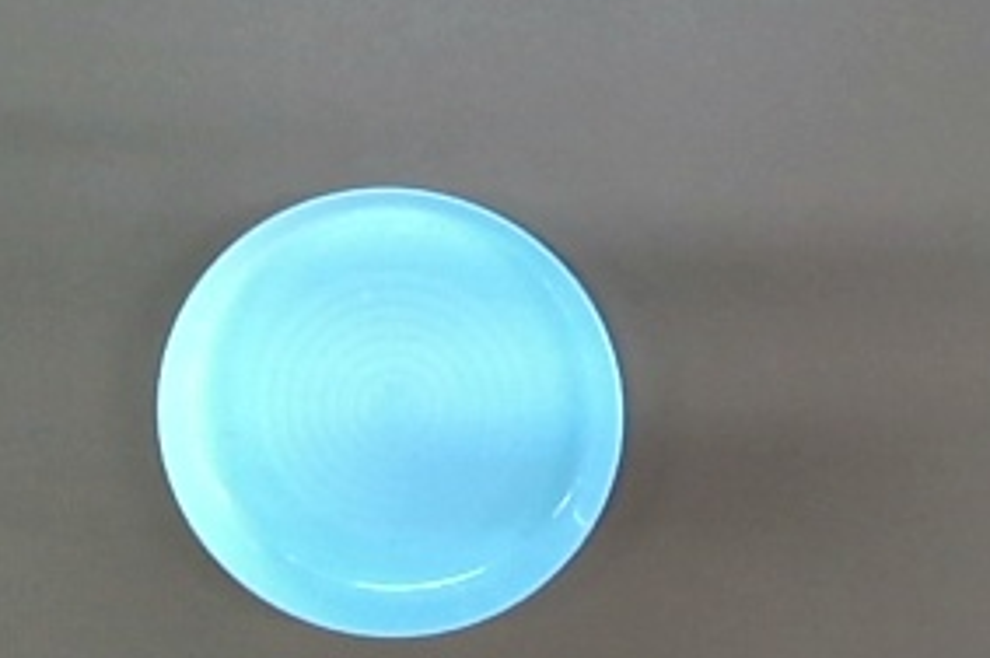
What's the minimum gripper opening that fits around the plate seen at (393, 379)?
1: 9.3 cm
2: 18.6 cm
2
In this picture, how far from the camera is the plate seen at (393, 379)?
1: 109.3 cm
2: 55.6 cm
2
